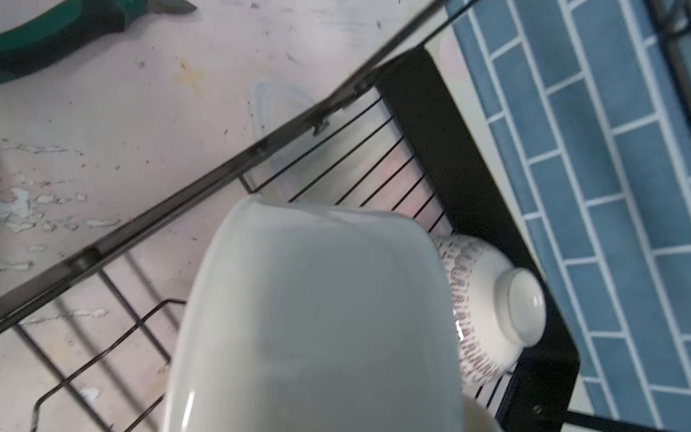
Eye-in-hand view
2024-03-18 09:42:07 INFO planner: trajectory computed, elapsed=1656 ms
(1) Distance from camera: which is greater, the spot at pixel 526,150 or the spot at pixel 520,280? Tell me briefly.
Solution: Probably the spot at pixel 526,150.
(2) is the spot at pixel 412,188 more distant from the lens than the spot at pixel 593,261
Reply YES or NO.
Solution: NO
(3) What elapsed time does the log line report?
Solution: 1656 ms
(4) What's the range from the camera to the spot at pixel 498,129? Tell me briefly.
Solution: Looks like 0.486 m.
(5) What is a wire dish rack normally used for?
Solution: Holding dishes while they dry
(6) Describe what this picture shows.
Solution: A tilted close view of a black wire rack holding a patterned bowl, with a large white object in front, a worn pale surface behind and blue tiles on the right.
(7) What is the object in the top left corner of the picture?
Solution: It is a hand tool with a green and black handle, which looks like a pair of pliers.
(8) Depth order question: does the spot at pixel 98,400 come after the brown-print bowl seen at 490,308 going away from the camera? Reply YES or NO.
Solution: NO
